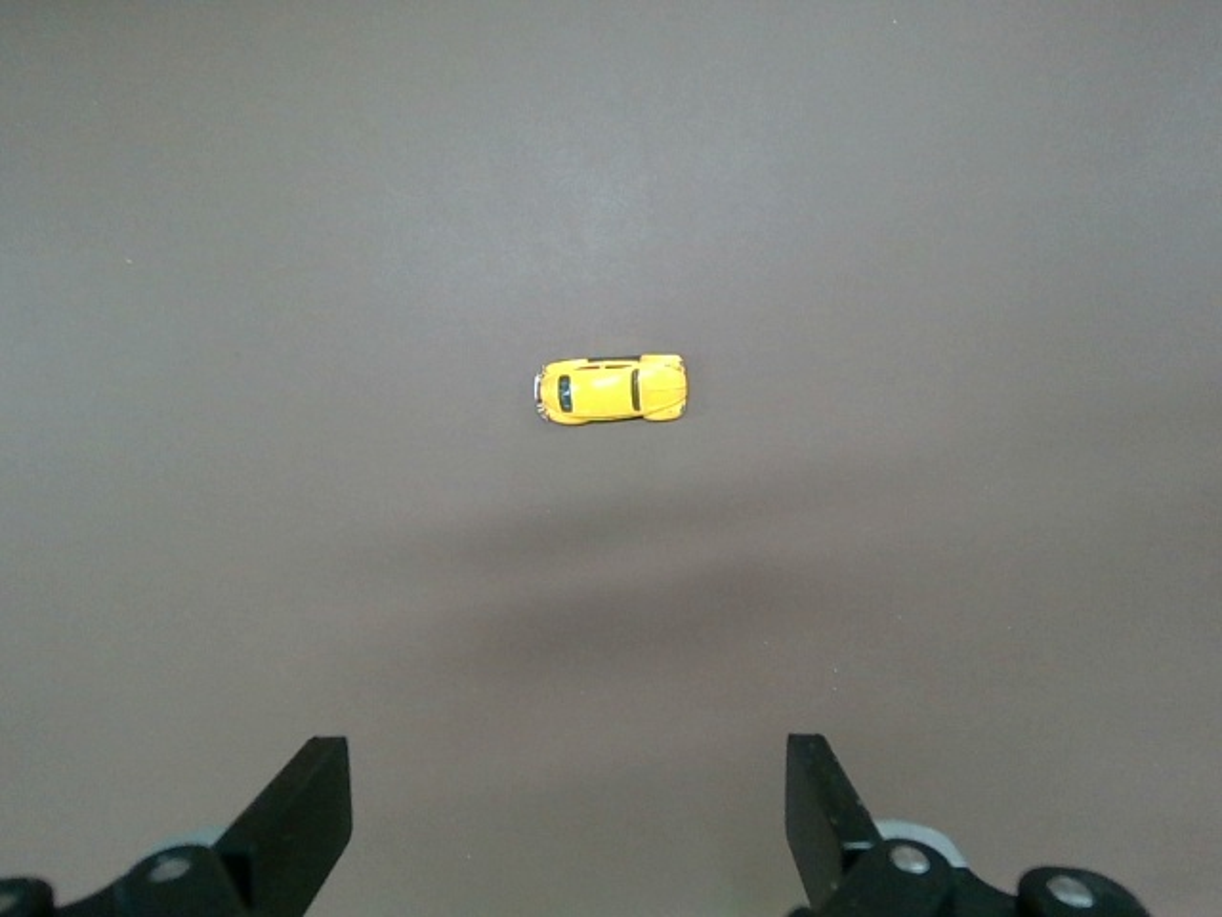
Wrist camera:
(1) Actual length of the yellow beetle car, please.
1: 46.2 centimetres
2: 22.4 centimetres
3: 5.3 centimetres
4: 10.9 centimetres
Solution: 4: 10.9 centimetres
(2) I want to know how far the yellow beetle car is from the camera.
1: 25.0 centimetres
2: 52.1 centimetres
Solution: 2: 52.1 centimetres
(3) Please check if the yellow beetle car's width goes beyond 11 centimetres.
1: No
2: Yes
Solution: 1: No
